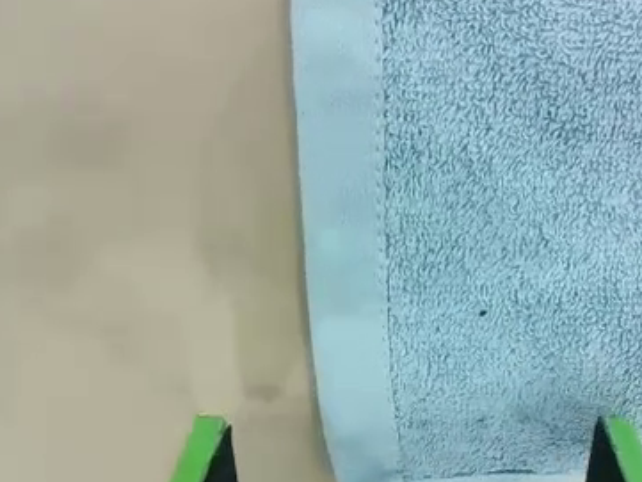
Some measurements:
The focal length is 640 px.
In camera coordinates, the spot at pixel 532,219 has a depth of 13 cm.
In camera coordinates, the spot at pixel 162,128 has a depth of 14 cm.
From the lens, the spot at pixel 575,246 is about 13 cm away.
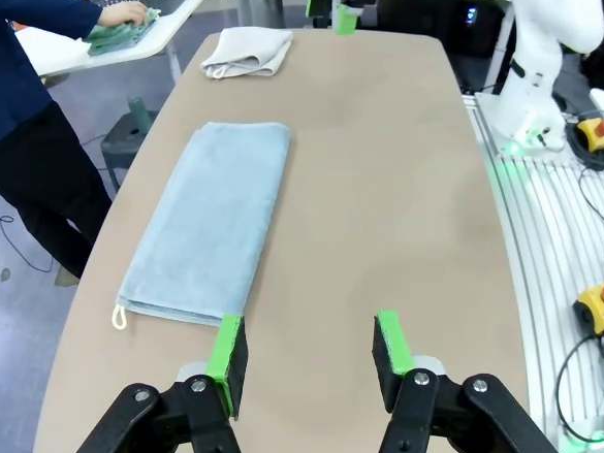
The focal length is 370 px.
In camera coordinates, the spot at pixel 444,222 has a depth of 50 cm.
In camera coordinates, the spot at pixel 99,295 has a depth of 46 cm.
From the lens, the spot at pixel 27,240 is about 164 cm away.
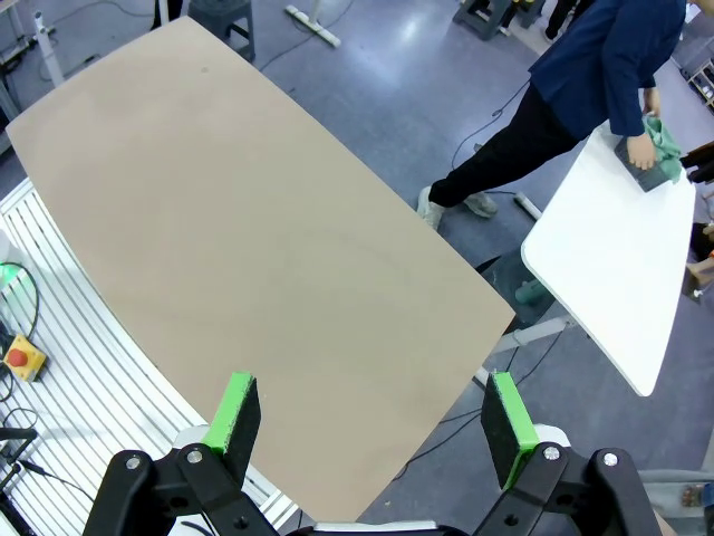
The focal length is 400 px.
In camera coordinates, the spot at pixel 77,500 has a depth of 61 cm.
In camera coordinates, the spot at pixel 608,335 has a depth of 93 cm.
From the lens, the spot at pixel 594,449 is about 179 cm away.
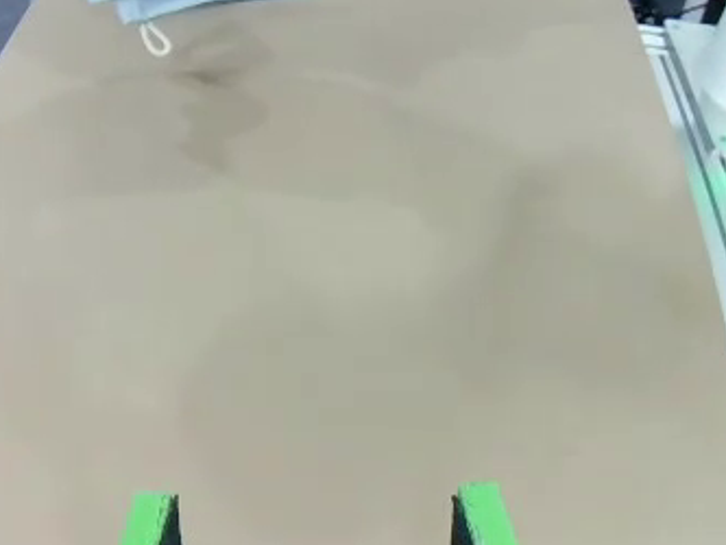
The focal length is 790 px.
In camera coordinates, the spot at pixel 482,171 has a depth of 58 cm.
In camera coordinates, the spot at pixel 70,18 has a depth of 71 cm.
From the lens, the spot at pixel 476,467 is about 44 cm away.
